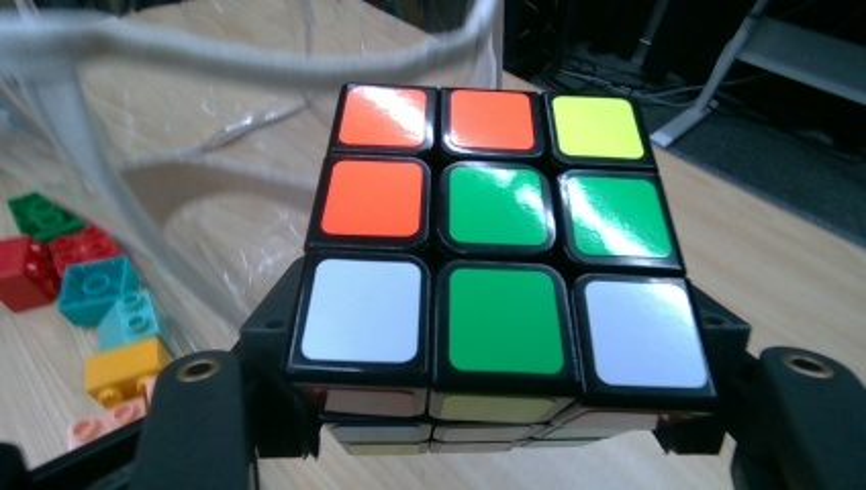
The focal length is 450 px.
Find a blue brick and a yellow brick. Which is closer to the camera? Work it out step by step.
Blue brick: pixel (101, 280), depth ≈ 26.1 cm
Yellow brick: pixel (119, 370), depth ≈ 21.2 cm
Comparison: 21.2 < 26.1
Closer: yellow brick
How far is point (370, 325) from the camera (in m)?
0.064
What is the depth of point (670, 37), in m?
1.890
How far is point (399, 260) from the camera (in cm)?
6.9
